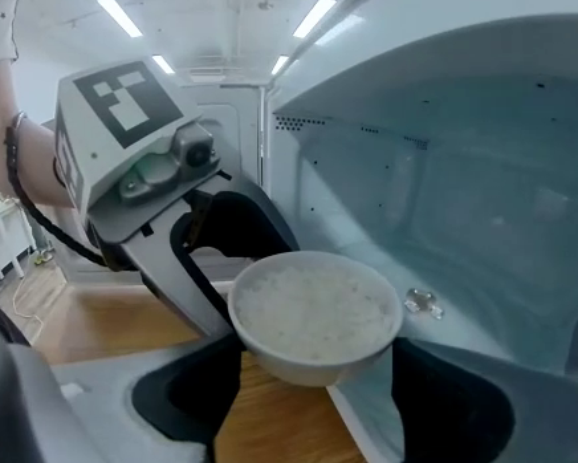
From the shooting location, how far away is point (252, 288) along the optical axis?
9.4 cm

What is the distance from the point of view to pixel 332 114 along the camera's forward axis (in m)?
0.194

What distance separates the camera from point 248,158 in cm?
22.1

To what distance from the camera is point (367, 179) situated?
29.3 centimetres

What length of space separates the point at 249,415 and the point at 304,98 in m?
0.256

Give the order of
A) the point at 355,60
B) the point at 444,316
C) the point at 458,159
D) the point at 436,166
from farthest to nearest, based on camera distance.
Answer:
the point at 436,166 → the point at 458,159 → the point at 444,316 → the point at 355,60

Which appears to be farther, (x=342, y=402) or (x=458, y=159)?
(x=458, y=159)

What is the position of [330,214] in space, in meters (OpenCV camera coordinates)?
(0.062, -0.026, 0.296)

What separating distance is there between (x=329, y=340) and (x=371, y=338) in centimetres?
1.7

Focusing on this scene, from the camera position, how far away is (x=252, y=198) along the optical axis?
0.168 m

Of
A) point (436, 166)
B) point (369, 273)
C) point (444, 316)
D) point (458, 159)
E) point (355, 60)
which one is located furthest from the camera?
point (436, 166)

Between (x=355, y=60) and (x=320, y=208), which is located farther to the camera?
(x=320, y=208)

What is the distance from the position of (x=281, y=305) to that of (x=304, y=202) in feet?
0.644

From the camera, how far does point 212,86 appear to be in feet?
0.605

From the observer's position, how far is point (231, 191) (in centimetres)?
15.8

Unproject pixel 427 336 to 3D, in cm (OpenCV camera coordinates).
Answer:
(12.4, 9.6, 14.2)

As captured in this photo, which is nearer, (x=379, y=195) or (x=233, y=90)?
(x=233, y=90)

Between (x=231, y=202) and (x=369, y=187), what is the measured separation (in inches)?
8.98

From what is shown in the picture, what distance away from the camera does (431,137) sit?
264 mm

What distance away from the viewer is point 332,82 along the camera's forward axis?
8.7 cm

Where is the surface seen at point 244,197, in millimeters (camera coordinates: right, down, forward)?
(-37, -28, 164)

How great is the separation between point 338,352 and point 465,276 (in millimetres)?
276

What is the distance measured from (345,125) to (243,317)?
244mm
